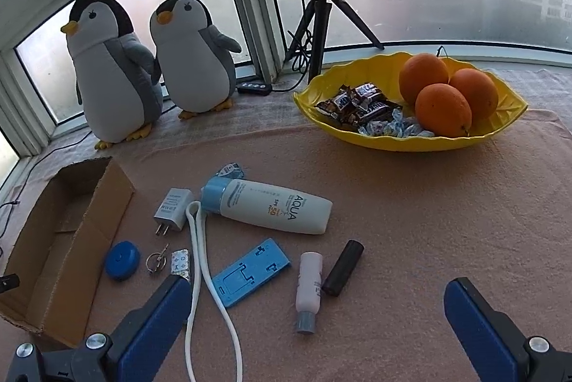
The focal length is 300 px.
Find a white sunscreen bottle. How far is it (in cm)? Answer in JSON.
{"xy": [246, 201], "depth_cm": 30.2}
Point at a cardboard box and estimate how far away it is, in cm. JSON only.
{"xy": [65, 240], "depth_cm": 33.4}
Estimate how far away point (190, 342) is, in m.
0.227
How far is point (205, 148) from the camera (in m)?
0.417
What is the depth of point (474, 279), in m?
0.235
